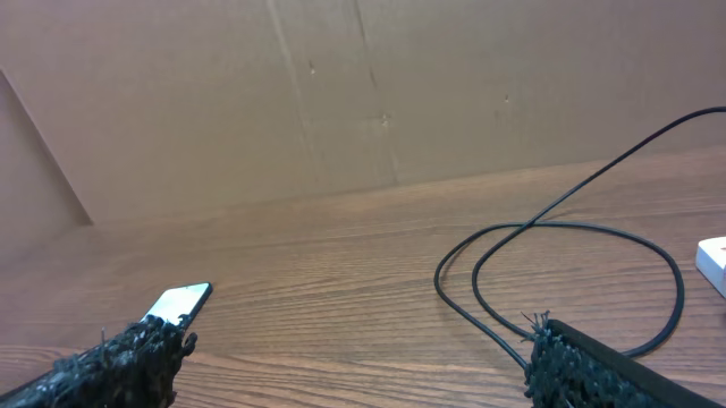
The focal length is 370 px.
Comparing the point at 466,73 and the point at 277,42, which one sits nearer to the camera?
the point at 466,73

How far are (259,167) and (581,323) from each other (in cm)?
58.2

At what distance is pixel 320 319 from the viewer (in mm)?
388

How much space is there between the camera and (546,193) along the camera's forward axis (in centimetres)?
48.6

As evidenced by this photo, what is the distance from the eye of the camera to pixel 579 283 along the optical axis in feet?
1.091

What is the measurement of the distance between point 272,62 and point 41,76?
1.785 feet

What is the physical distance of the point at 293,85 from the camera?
0.619 meters

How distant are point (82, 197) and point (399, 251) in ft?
2.793

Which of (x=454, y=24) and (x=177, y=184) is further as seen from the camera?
(x=177, y=184)

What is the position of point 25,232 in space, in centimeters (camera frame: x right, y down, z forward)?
(-79.7, 7.2, 86.9)

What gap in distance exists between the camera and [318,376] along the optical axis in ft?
1.058

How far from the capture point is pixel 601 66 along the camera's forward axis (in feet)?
1.576

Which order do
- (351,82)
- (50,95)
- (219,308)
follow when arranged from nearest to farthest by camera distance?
(219,308)
(351,82)
(50,95)

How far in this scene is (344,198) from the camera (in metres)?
0.650

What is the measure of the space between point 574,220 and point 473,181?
177 millimetres

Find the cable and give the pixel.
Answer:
[568, 224]

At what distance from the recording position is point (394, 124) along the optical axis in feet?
1.963

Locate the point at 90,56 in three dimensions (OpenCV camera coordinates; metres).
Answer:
(-0.525, -0.286, 0.709)
